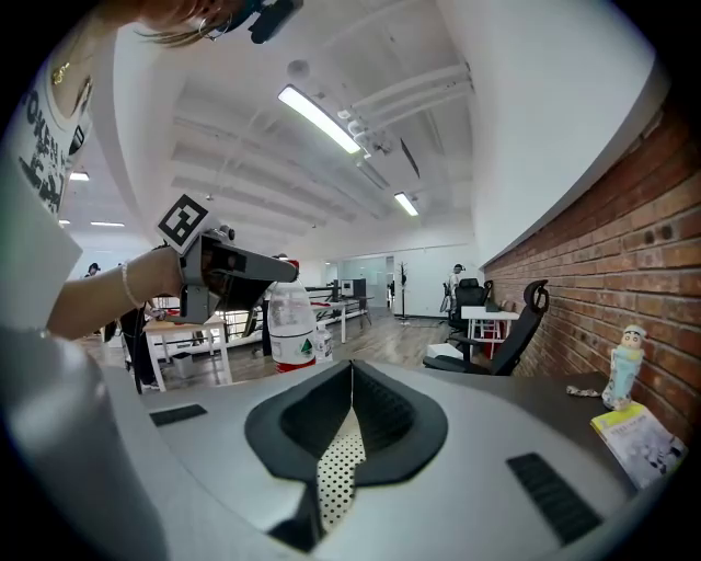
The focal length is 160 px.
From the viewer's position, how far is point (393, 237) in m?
5.247

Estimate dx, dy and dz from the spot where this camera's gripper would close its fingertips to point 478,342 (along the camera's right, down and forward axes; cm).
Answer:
(103.6, 46.6, 101.4)

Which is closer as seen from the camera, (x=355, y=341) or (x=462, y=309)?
(x=462, y=309)

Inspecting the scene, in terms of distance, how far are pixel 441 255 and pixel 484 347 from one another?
2944mm

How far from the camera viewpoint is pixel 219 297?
7.16 inches

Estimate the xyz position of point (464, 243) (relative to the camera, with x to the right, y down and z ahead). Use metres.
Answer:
(3.089, -0.983, 4.003)

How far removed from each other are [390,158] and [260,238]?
17.841ft

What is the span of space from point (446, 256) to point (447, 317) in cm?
170.5

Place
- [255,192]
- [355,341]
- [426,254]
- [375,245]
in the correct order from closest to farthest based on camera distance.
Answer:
[355,341] < [255,192] < [426,254] < [375,245]

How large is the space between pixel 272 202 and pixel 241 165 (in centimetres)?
168.4

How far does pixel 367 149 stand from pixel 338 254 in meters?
4.480

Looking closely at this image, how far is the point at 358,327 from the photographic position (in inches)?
165.25

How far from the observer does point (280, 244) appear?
20.568 ft

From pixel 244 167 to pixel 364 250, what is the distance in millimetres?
4310

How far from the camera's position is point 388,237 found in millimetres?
5344

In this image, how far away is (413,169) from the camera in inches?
83.95

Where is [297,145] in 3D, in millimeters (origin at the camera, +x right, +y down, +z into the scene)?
(-946, -2284, 2276)

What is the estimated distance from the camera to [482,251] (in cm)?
275.8

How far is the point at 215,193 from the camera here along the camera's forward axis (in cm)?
317.7

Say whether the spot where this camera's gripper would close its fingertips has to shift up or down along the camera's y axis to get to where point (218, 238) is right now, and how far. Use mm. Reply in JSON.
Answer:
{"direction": "up", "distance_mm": 105}

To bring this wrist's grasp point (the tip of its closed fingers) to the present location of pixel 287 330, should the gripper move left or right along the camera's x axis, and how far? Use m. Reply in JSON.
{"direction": "left", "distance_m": 0.082}

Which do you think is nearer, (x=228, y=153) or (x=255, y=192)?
(x=228, y=153)

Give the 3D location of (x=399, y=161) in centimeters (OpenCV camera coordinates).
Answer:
(65.2, -166.3, 199.9)

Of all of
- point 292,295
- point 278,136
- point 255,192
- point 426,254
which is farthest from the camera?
point 426,254

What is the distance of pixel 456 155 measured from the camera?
2075 mm

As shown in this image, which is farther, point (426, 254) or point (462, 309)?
point (426, 254)

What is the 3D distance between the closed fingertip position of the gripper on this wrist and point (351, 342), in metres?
3.208
